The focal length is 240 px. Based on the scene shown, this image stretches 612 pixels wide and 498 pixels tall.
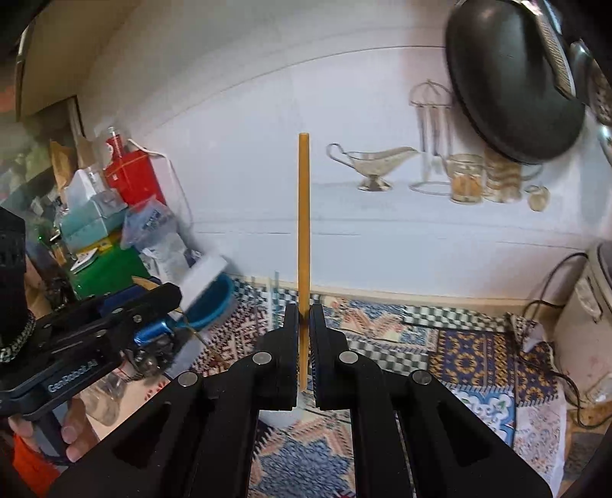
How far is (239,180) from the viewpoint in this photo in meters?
0.427

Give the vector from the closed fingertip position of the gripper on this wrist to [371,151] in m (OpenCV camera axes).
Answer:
(0.103, -0.182, 0.176)

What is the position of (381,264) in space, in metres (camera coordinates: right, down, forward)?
(0.150, 0.020, 0.411)

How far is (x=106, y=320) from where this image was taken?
0.097m

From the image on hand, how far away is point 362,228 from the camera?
15.22 inches

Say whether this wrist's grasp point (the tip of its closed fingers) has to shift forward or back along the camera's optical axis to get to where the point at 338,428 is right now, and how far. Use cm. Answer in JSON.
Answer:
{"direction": "forward", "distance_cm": 15.2}

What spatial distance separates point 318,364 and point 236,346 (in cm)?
43.6

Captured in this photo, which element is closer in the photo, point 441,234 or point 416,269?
point 441,234

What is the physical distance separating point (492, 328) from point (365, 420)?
0.468m

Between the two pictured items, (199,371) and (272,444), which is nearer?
(272,444)

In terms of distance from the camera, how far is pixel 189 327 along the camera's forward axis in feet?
1.512

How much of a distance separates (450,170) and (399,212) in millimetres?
106

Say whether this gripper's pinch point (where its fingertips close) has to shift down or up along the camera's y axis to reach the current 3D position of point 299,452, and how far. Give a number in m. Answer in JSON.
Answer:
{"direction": "down", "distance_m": 0.257}

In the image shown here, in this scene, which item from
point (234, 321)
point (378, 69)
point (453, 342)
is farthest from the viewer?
point (234, 321)

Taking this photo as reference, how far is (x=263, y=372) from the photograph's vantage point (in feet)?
0.226

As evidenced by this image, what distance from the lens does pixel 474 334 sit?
0.339 meters

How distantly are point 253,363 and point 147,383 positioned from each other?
52.5cm

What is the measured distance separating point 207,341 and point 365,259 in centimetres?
38.3

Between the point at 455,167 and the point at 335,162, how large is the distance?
181mm

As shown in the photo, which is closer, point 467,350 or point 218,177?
point 467,350

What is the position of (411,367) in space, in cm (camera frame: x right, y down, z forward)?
(19.0, 19.1, 33.2)

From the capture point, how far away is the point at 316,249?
17.72 inches

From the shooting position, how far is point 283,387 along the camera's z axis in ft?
0.212

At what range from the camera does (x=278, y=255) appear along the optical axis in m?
0.501

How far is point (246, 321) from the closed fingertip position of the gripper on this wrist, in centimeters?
42.3

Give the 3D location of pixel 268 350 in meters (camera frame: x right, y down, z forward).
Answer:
(-0.011, 0.036, 0.082)

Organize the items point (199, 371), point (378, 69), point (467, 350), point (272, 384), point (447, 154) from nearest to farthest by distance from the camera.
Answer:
1. point (272, 384)
2. point (378, 69)
3. point (447, 154)
4. point (467, 350)
5. point (199, 371)
